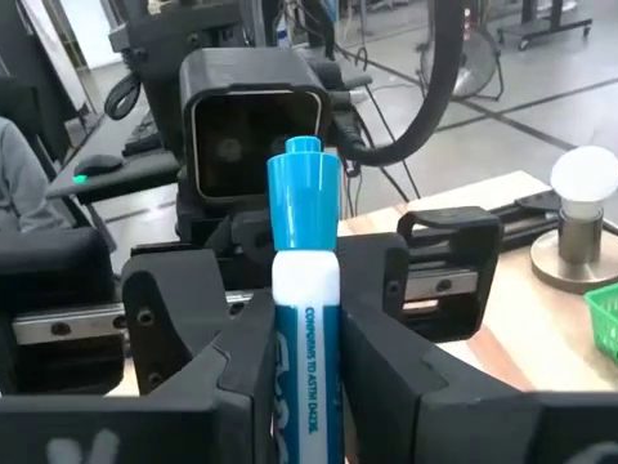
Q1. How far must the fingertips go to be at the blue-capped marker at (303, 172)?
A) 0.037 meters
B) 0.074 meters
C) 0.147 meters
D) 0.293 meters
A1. A) 0.037 meters

